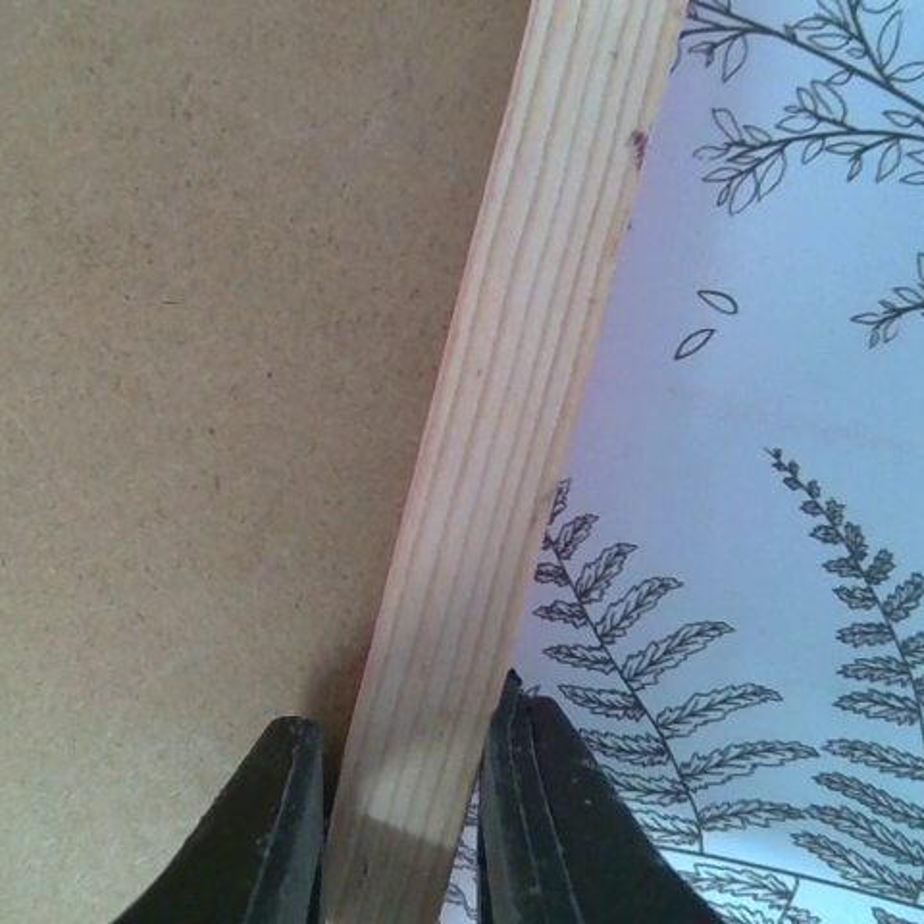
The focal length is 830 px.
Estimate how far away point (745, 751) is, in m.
0.100
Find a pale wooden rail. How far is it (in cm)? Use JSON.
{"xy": [599, 43], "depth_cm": 7.8}
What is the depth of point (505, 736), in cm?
8.0
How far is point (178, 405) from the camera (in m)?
0.097
